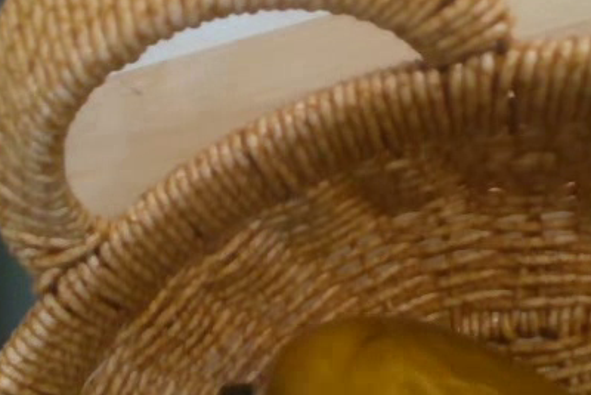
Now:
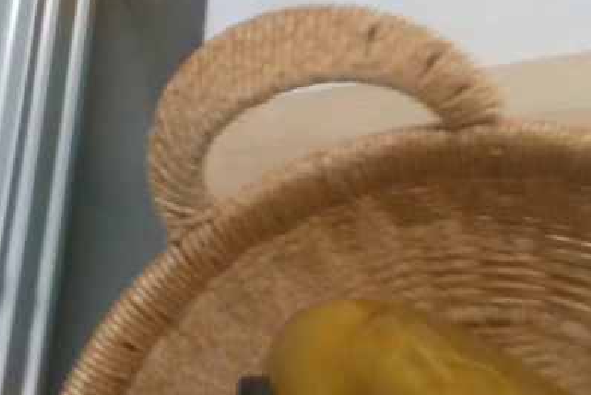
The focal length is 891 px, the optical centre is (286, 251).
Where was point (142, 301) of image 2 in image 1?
[14, 384]
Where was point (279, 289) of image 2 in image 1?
[222, 325]
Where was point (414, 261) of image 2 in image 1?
[404, 260]
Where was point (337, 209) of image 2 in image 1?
[283, 207]
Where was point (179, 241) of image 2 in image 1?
[55, 288]
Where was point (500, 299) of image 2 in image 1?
[529, 299]
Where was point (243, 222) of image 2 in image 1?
[145, 246]
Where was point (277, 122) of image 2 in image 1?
[193, 90]
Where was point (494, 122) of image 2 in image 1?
[502, 47]
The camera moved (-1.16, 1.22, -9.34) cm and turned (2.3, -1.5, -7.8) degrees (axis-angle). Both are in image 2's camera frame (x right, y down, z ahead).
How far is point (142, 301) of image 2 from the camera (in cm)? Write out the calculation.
Same point in image 1: (14, 384)
Lens distortion: small
Without the rotation = (14, 384) rotated by (-2.3, 1.5, 7.8) degrees = (20, 383)
Disparity in x = 20 - 142 = -122 px
Pixels from centre = 20 - 286 = -266 px
Depth = (focal length · move right - pixels from centre · move ahead) / disparity = (891 · (-1.16) - (-266) · (-9.34)) / (-122) = (-1033.56 - 2484.44) / (-122) = -3518 / (-122) = 28.8 cm
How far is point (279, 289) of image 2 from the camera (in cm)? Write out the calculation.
Same point in image 1: (222, 325)
Lens distortion: small
Without the rotation = (222, 325) rotated by (-2.3, 1.5, 7.8) degrees = (233, 353)
Disparity in y = 353 - 289 = 64 px
Pixels from centre = 353 - 251 = 102 px
Depth = (focal length · move down - pixels from centre · move ahead) / disparity = (891 · 1.22 - 102 · (-9.34)) / 64 = (1087.02 - (-952.68)) / 64 = 2039.7 / 64 = 31.9 cm
